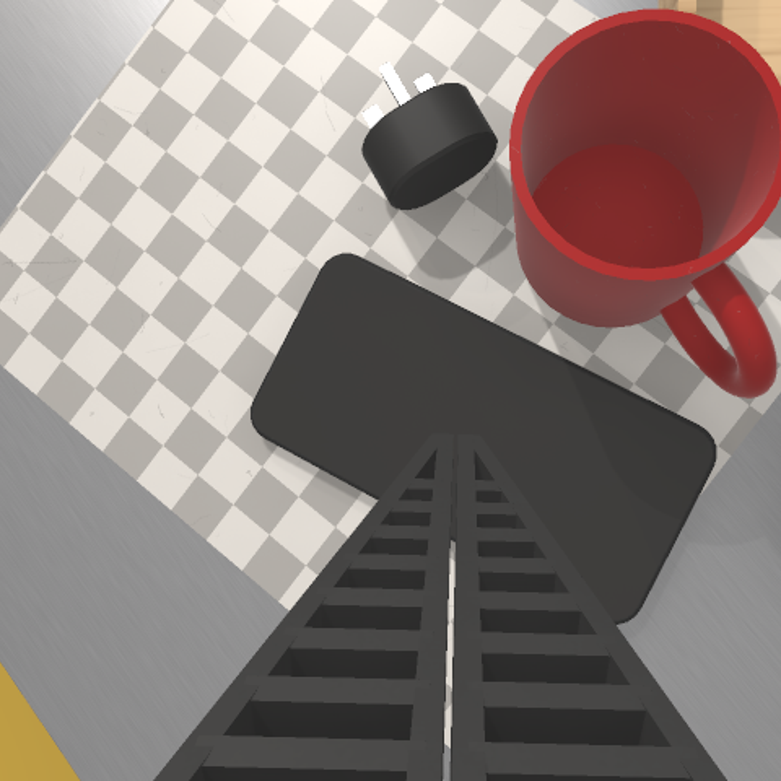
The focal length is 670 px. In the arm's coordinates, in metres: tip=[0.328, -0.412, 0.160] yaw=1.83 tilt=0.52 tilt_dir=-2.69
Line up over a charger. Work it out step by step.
Charger: pixel (427, 140)
Going straight down, the gripper lands at: (487, 446)
Gap right in the picture ≈ -0.020 m
Gap up in the picture ≈ 0.099 m
Picture right, in the arm's axes = (cos(yaw), sin(yaw)) = (cos(1.83), sin(1.83)) = (-0.256, 0.967)
Picture up, in the arm's axes = (-sin(yaw), cos(yaw)) = (-0.967, -0.256)
Move = gap right × picture right + gap up × picture up = -0.020 × (-0.256, 0.967) + 0.099 × (-0.967, -0.256) = (-0.091, -0.045) m
Goal = tip + move = (0.328, -0.412) + (-0.091, -0.045) = (0.237, -0.457) m
Distance to move = √((-0.091)² + (-0.045)²) = 0.102 m
Lined up already (within 0.02 m)? 0.102 ≥ 0.02, so no
